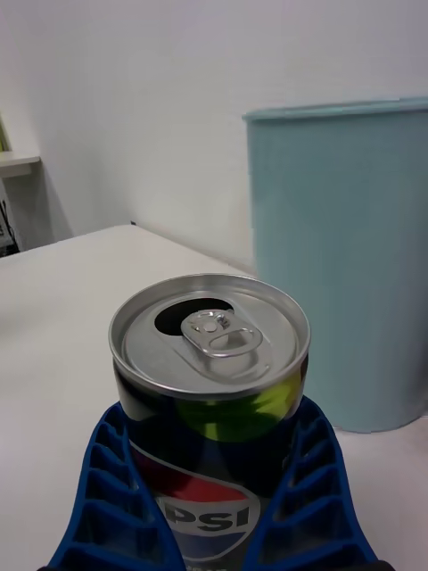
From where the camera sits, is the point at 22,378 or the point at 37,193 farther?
the point at 37,193

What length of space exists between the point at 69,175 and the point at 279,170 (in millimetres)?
1053

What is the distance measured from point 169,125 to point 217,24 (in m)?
0.177

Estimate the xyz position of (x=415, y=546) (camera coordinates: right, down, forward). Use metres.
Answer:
(0.115, 0.145, 0.195)

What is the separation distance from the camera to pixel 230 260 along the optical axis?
56.7cm

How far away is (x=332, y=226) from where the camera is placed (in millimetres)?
199

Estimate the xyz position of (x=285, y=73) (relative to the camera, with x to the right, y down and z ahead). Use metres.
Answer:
(0.080, -0.227, 0.368)

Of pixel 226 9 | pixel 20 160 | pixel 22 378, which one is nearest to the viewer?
pixel 22 378

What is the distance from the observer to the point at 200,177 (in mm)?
554

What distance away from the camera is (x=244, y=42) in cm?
39.6

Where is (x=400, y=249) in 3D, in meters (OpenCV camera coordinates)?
(0.106, -0.022, 0.194)

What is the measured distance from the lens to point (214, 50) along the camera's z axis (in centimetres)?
43.8

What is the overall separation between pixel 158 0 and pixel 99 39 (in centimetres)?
22.7

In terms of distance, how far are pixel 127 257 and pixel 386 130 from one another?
52.5 centimetres

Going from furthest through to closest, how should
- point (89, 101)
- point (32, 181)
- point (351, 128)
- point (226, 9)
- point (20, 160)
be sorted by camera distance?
1. point (32, 181)
2. point (20, 160)
3. point (89, 101)
4. point (226, 9)
5. point (351, 128)

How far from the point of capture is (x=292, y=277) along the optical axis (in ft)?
0.768

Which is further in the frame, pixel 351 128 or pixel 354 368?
pixel 354 368

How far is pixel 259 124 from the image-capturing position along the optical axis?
0.675 feet

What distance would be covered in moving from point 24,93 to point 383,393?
1389mm

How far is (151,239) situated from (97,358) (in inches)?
14.83

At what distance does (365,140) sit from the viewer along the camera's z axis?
0.559 ft

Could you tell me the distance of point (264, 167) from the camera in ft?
0.709
